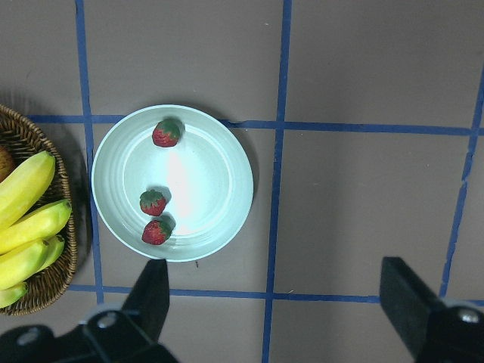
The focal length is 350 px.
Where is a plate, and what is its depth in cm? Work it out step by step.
Location: (204, 173)
Edges: (91, 183), (252, 183)
Apparent size = 252 - 91 = 161 px
Real size ≈ 19.5 cm
Depth = focal length × real size / apparent size = 350 × 19.5 / 161 = 42.4 cm
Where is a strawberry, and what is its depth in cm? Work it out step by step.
Location: (156, 232)
Edges: (144, 229), (169, 236)
Apparent size = √((169 - 144)² + (236 - 229)²) = 26 px
Real size ≈ 3.2 cm
Depth = focal length × real size / apparent size = 350 × 3.2 / 26 = 43.1 cm
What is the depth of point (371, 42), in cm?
40.8
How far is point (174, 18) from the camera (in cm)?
40.5
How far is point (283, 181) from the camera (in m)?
0.45
